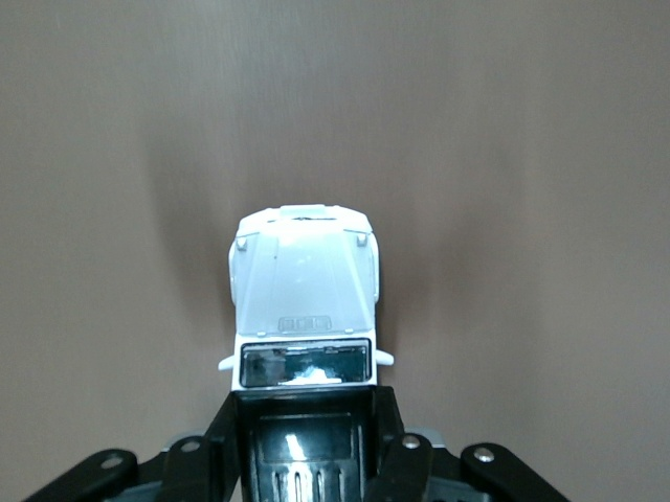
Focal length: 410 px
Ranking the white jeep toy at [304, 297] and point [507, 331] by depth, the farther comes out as point [507, 331].
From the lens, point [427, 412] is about 17.9 centimeters away.
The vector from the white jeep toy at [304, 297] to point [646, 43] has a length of 16.1 centimeters.
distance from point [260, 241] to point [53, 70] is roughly 10.3 centimeters
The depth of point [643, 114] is 15.9 centimeters.
